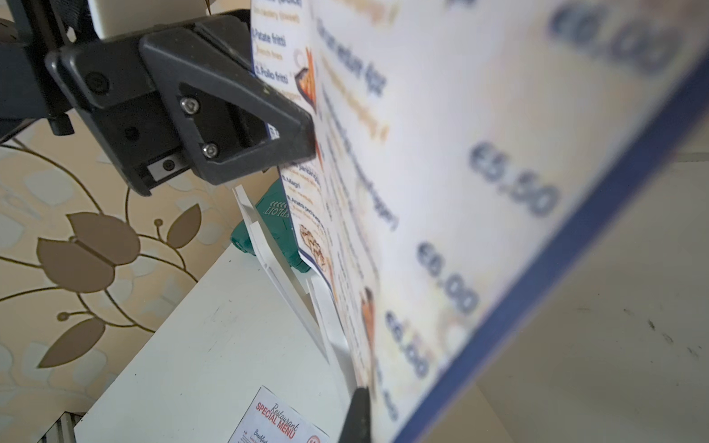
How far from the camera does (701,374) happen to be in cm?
22.7

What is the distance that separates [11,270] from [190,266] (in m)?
0.292

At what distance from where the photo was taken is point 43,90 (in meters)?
0.193

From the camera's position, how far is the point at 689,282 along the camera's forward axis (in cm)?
26.9

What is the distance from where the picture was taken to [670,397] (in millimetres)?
227

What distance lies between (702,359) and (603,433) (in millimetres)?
100

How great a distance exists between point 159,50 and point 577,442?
384mm

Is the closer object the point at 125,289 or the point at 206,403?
the point at 206,403

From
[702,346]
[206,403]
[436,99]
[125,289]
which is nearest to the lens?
[436,99]

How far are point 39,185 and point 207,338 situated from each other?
1.322 ft

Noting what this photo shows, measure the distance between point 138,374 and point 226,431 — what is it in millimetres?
311

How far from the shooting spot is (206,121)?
0.168m

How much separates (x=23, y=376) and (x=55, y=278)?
0.581 feet

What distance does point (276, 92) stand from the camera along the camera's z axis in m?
0.136

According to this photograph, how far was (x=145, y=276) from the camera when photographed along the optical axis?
0.717 meters

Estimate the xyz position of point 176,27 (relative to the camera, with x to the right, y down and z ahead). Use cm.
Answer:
(-9.1, -9.2, 16.3)

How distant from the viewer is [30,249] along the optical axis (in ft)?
1.921

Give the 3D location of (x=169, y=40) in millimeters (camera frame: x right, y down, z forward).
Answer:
(-88, -81, 152)

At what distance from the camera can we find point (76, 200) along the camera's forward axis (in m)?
0.621

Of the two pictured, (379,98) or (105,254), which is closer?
(379,98)

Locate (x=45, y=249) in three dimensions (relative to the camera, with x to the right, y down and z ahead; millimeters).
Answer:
(-584, 51, 599)

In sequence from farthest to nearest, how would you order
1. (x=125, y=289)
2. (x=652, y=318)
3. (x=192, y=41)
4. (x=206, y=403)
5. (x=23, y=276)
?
(x=125, y=289), (x=23, y=276), (x=206, y=403), (x=652, y=318), (x=192, y=41)

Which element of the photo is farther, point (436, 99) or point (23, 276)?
point (23, 276)
